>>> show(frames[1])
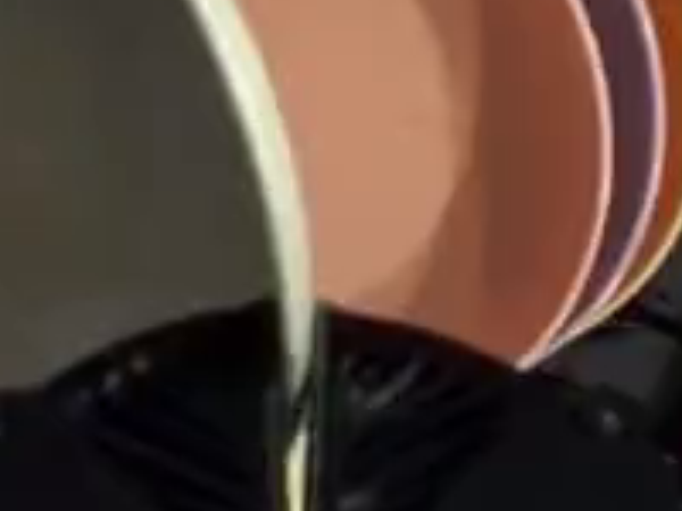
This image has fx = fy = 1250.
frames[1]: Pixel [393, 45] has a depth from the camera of 315mm.
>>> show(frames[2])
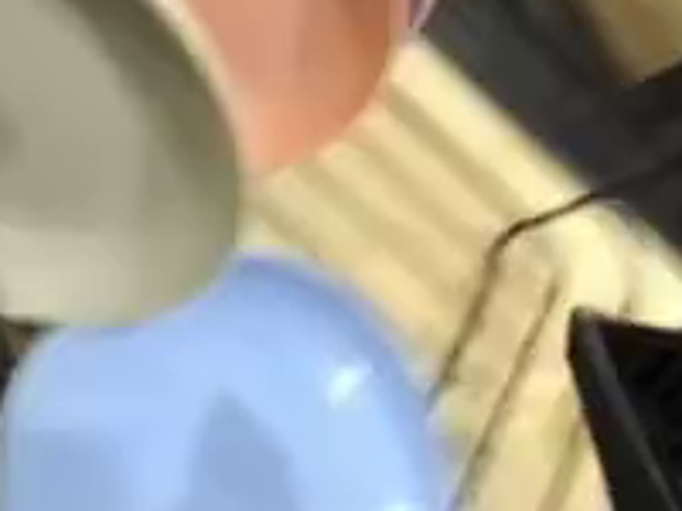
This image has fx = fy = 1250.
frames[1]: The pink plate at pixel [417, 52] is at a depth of 314mm.
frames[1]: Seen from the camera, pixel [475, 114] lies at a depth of 313mm.
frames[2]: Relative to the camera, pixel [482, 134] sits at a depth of 563mm.
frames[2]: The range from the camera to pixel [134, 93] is 322mm.
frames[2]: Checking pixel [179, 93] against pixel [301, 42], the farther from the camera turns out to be pixel [301, 42].
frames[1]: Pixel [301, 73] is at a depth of 327mm.
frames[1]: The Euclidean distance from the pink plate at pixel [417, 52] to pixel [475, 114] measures 21mm.
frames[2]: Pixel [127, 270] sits 362mm from the camera.
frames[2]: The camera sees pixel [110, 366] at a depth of 418mm.
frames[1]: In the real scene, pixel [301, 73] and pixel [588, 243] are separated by 89mm, point to point.
